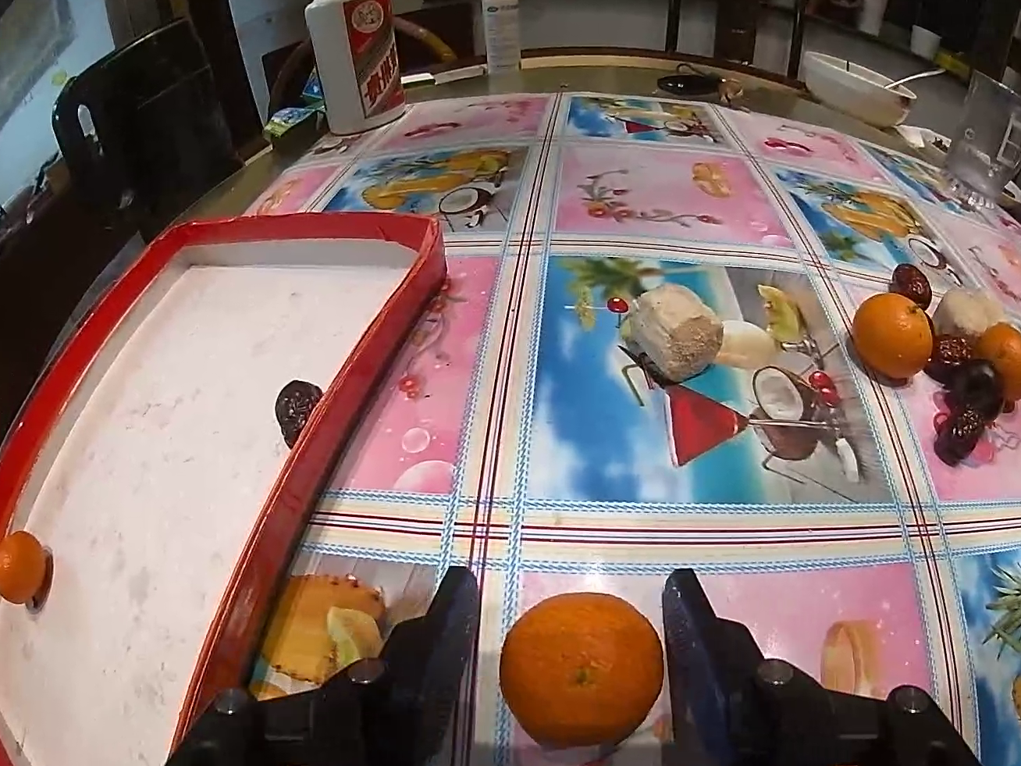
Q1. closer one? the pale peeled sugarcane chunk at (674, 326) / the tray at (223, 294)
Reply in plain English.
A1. Looking at the pale peeled sugarcane chunk at (674, 326) and the tray at (223, 294), the camera sits closer to the pale peeled sugarcane chunk.

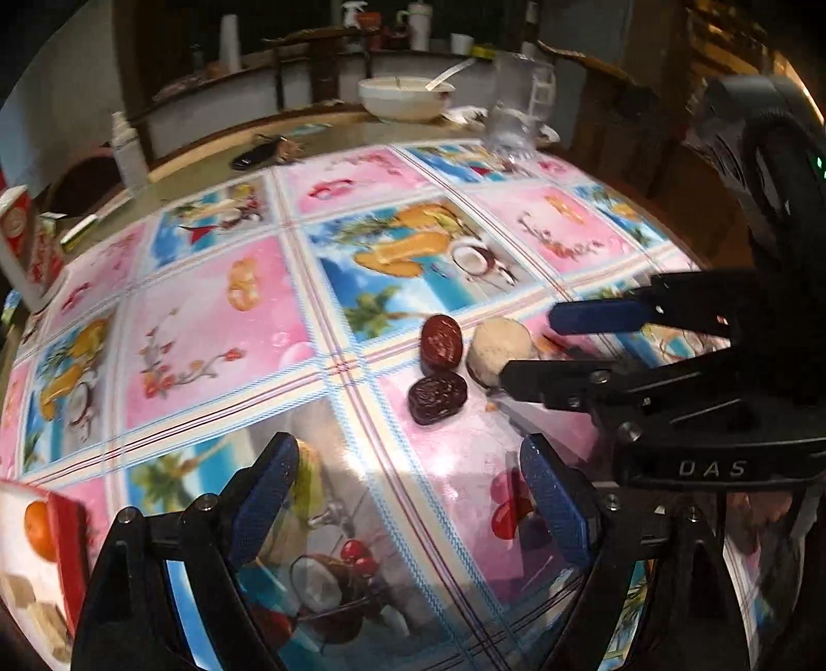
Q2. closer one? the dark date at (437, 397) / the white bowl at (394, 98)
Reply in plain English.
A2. Looking at the dark date at (437, 397) and the white bowl at (394, 98), the camera sits closer to the dark date.

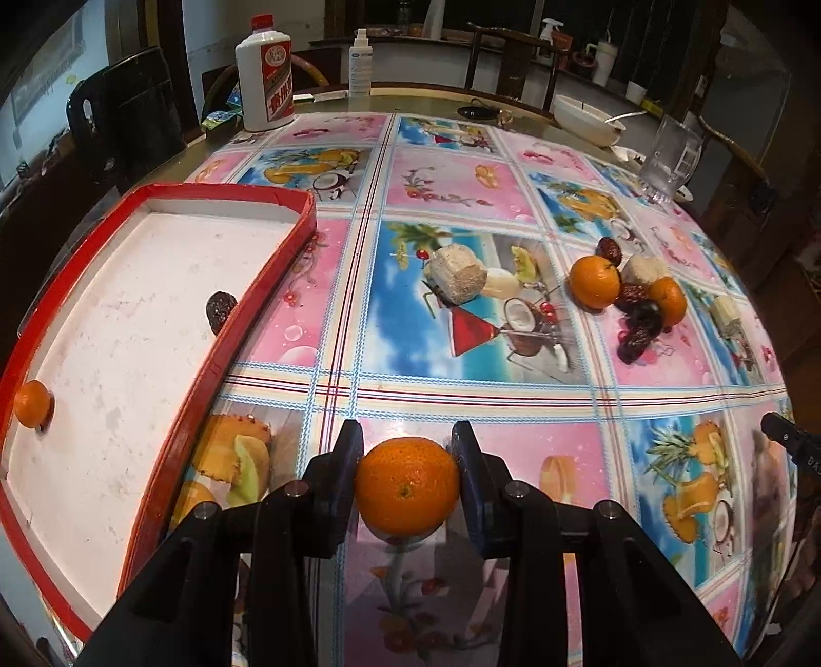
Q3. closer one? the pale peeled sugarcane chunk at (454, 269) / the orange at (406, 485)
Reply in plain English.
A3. Looking at the pale peeled sugarcane chunk at (454, 269) and the orange at (406, 485), the camera sits closer to the orange.

